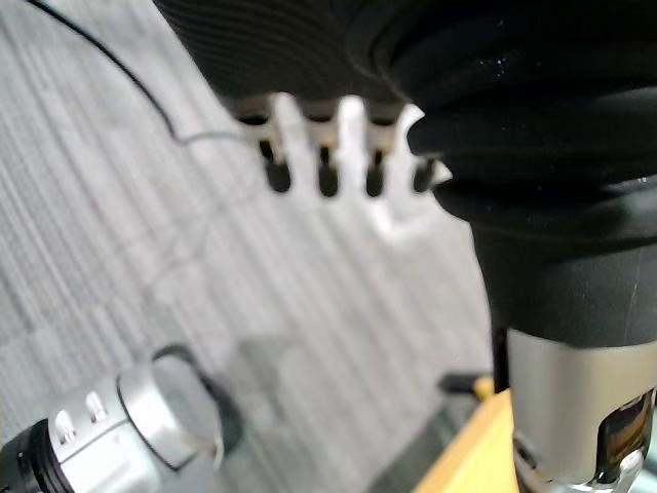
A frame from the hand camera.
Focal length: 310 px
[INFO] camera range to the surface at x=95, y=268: 46.7 cm.
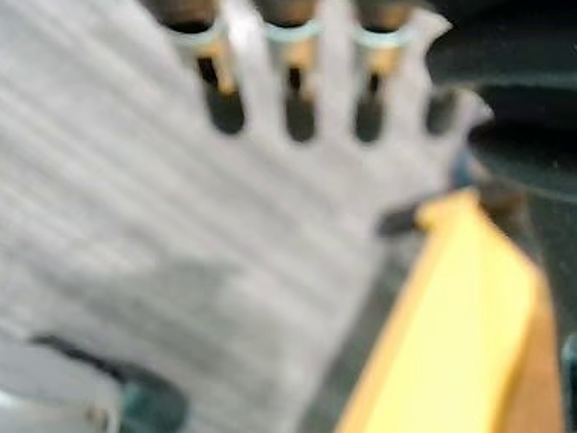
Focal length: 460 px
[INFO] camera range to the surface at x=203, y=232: 57.8 cm.
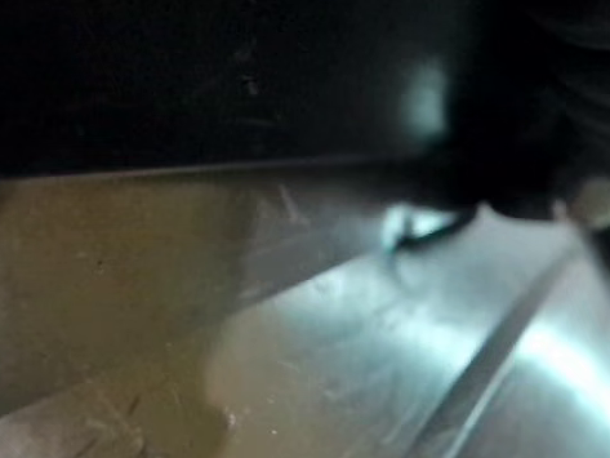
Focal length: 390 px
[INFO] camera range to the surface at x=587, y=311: 13.0 cm.
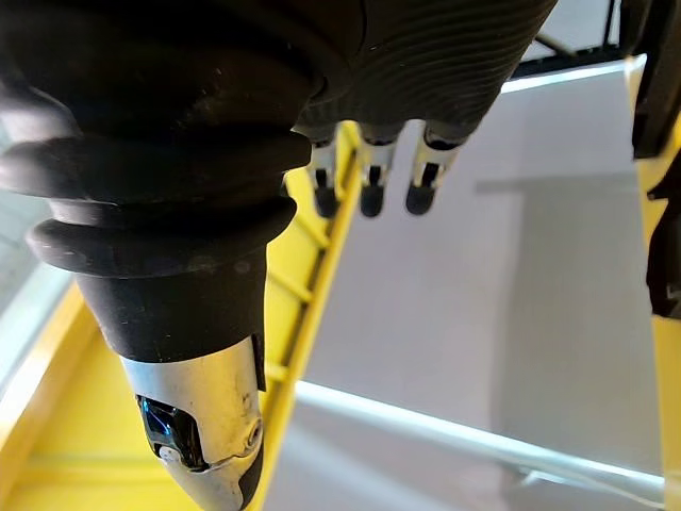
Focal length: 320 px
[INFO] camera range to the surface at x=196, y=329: 7.0 cm.
